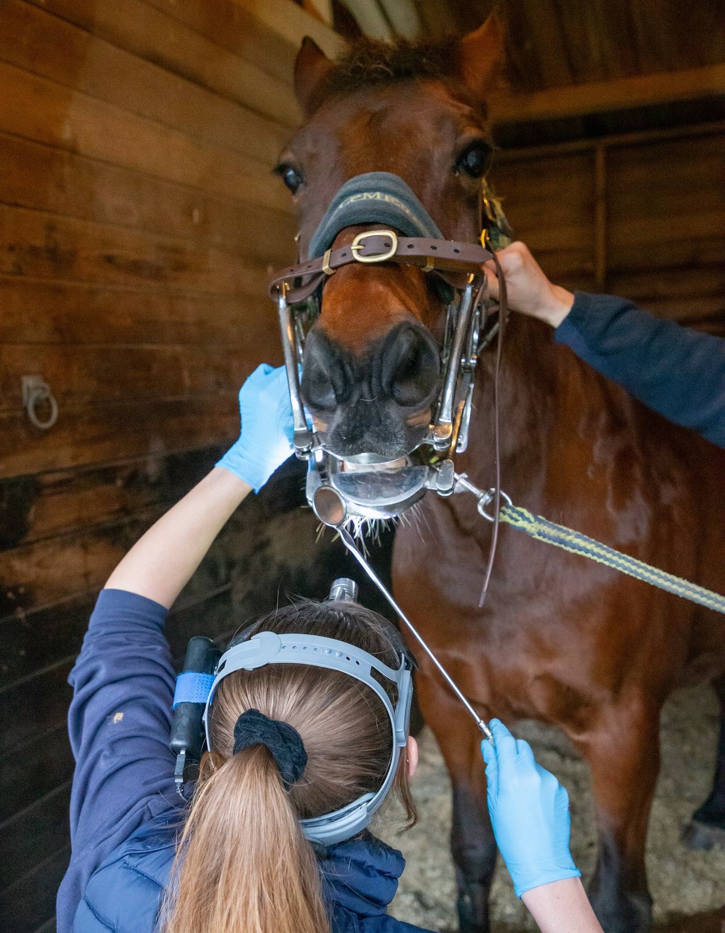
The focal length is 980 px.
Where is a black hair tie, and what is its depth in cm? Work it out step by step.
Location: (272, 741)
Edges: (240, 715), (303, 769)
Size in pixels = sqrt((303 - 240)**2 + (769 - 715)**2) = 83 px
Real size ~ 7.0 cm
Distance = focal length * real size / size in pixels = 980 * 7.0 / 83 = 82.7 cm
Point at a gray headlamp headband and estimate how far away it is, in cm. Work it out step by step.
Location: (331, 662)
Edges: (286, 633), (380, 805)
Size in pixels = sqrt((380 - 286)**2 + (805 - 633)**2) = 196 px
Real size ~ 17.9 cm
Distance = focal length * real size / size in pixels = 980 * 17.9 / 196 = 89.5 cm
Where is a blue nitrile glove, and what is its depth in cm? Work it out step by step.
Location: (527, 813)
Edges: (497, 719), (548, 883)
Size in pixels = sqrt((548 - 497)**2 + (883 - 719)**2) = 172 px
Real size ~ 17.3 cm
Distance = focal length * real size / size in pixels = 980 * 17.3 / 172 = 98.6 cm
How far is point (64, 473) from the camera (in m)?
1.449
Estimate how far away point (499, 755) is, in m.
1.033
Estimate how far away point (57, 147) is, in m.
1.441
